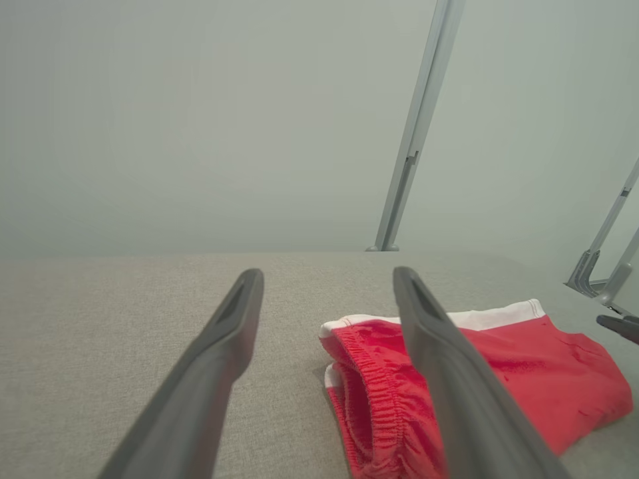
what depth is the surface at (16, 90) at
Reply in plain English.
That's 494 millimeters.

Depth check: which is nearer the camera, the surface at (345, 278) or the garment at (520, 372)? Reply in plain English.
The garment at (520, 372), by the look of it.

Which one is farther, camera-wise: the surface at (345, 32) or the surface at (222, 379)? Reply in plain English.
I'd go with the surface at (345, 32).

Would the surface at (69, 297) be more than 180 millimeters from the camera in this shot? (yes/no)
yes

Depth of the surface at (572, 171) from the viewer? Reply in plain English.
It's 973 millimeters away.

